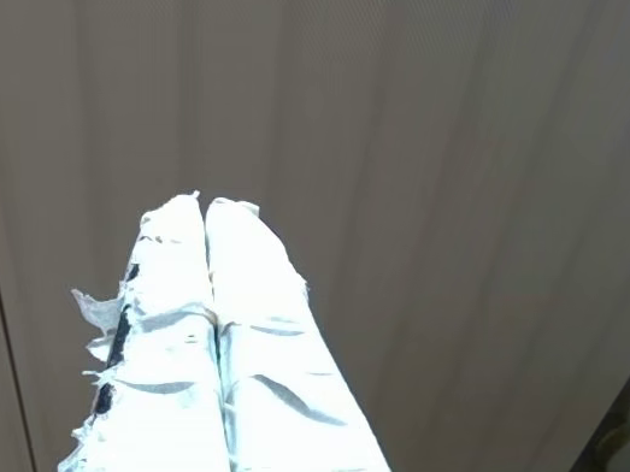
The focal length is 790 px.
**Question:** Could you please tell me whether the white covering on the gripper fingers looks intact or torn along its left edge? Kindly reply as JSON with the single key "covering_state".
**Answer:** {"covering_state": "torn"}

**Question:** How far from the camera would you say the point @ (329,72) is? I need it in cm. Answer in a sentence.
**Answer:** The camera is separated from the point @ (329,72) by 38.0 centimetres.

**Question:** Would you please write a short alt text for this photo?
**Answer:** White-wrapped gripper fingers before a grey-brown ribbed surface

**Question:** Point (30,119) or point (49,419), farther from camera? Answer in a sentence.
**Answer:** Comparing point (49,419) and point (30,119), the more distant object is point (49,419).

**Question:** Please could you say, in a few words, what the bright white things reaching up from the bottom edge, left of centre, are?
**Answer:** Gripper fingers wrapped in white material

